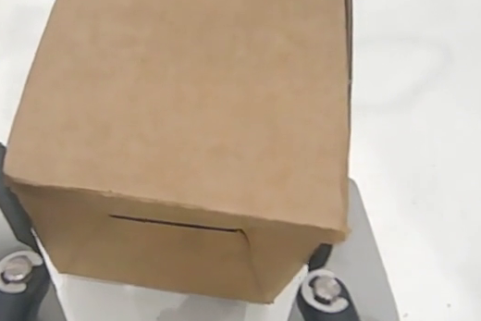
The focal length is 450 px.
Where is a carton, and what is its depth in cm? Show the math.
Position in the image: (187, 92)
Opposite edges: (21, 98), (349, 141)
Size in pixels = sqrt((349 - 21)^2 + (141 - 98)^2) = 331 px
Physical size: about 7.6 cm
Distance from the camera = focal length * physical size / size in pixels = 450 * 7.6 / 331 = 10.3 cm
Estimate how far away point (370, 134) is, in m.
0.20
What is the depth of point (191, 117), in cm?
9.9
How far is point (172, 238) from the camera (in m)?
0.11
